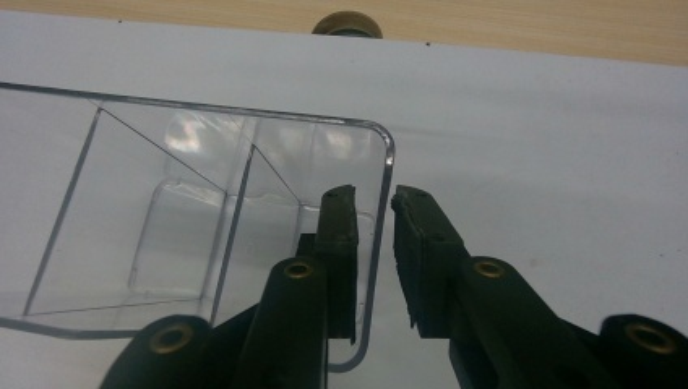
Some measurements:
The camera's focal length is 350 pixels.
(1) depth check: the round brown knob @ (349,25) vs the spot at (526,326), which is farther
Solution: That's the round brown knob @ (349,25).
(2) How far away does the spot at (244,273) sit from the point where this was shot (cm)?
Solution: Approximately 18.3 centimetres.
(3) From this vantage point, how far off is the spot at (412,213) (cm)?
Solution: Maybe 9.0 centimetres.
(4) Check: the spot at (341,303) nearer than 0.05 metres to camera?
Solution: No
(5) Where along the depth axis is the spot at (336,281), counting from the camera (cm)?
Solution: Maybe 7.4 centimetres.
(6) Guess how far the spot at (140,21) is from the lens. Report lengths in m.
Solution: Estimated at 0.227 metres.
